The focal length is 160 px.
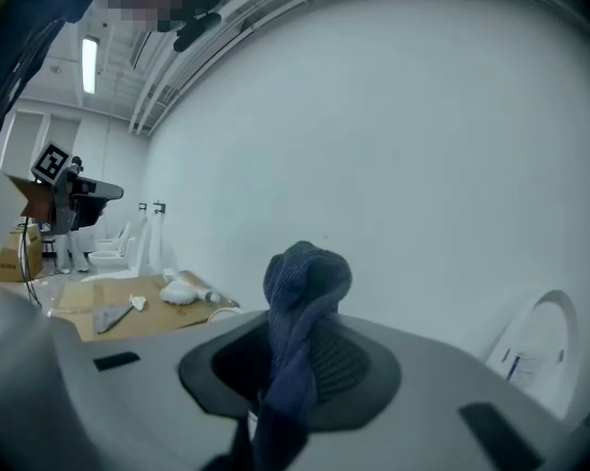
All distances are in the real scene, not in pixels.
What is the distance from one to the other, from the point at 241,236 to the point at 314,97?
678mm

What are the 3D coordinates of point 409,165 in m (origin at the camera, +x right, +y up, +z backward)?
(0.323, 0.196, -0.383)

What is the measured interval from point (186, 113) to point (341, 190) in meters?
1.97

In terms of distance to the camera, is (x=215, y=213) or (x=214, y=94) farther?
(x=214, y=94)

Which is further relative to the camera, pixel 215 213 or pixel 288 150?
pixel 215 213

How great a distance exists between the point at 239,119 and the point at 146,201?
2322 millimetres

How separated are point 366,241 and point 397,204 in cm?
13.8

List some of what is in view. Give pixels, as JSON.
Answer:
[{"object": "cloth", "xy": [302, 282]}]

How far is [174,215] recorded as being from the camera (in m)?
1.21

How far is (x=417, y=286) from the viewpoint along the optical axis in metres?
0.37

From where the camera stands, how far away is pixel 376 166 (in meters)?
0.43

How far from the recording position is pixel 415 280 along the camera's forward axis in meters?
0.37

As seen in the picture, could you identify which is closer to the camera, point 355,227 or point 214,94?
point 355,227

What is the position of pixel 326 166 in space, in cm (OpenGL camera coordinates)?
(10.5, 23.1, -51.5)

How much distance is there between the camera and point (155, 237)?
4.708ft

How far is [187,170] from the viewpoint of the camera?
3.644 feet

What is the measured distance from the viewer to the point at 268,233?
0.64 metres

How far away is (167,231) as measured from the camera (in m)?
1.30
